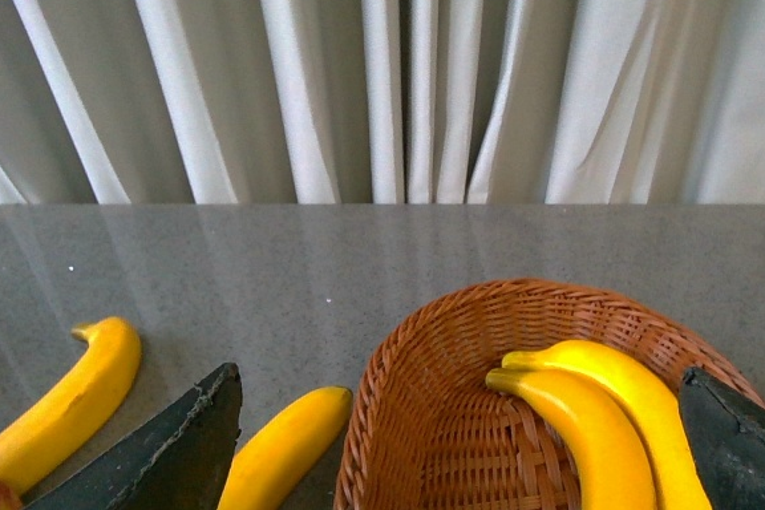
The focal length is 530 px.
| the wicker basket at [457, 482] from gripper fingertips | 25.1 cm |
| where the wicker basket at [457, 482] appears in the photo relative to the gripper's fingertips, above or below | below |
